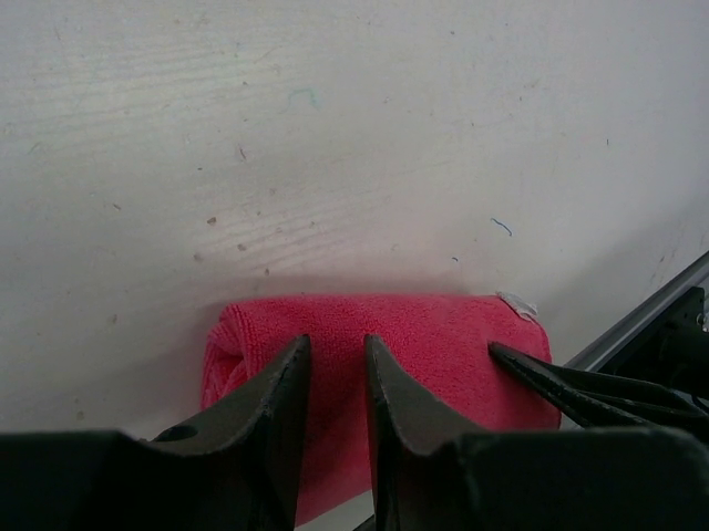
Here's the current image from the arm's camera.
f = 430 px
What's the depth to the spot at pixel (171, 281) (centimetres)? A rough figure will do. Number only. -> 16
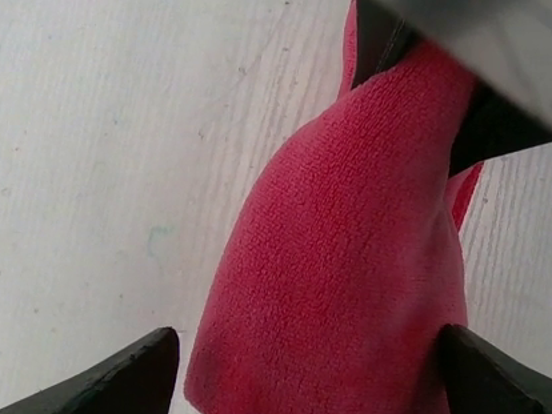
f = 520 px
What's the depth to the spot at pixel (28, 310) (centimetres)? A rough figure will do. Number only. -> 21
